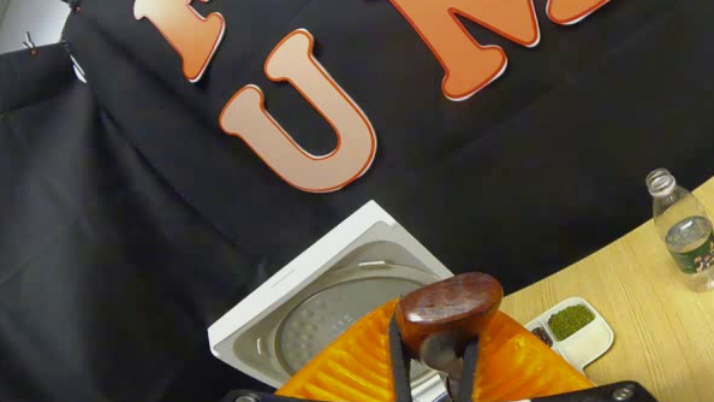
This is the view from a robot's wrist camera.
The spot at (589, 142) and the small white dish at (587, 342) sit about 365 mm from each other.
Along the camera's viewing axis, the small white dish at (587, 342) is 462 mm out.
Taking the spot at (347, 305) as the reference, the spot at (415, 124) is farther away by 283 mm.
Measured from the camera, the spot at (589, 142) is 539 mm away.
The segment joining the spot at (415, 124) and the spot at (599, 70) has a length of 320 mm.
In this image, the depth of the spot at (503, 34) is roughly 497 mm.
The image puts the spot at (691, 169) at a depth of 491 mm.
